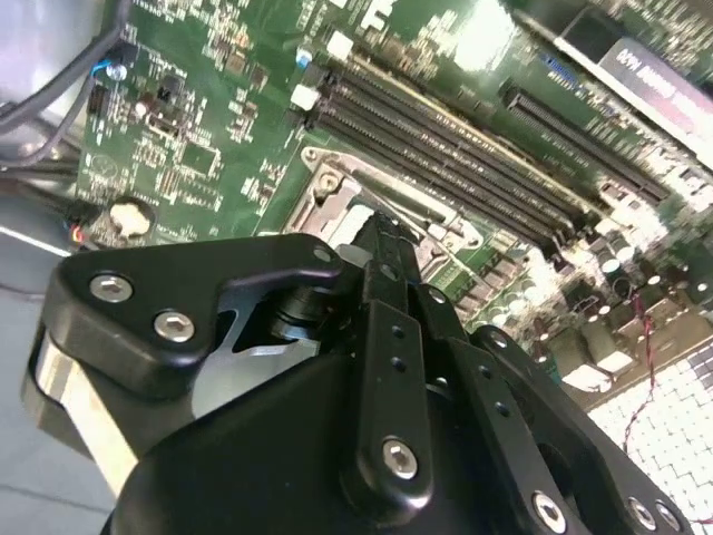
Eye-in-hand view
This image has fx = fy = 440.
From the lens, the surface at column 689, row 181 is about 0.201 meters away.
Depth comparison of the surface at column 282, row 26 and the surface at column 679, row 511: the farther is the surface at column 282, row 26.
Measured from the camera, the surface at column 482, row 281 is 0.242 meters away.
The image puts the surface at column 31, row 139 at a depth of 0.226 meters.
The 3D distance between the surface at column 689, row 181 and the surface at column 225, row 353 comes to 0.218 meters.
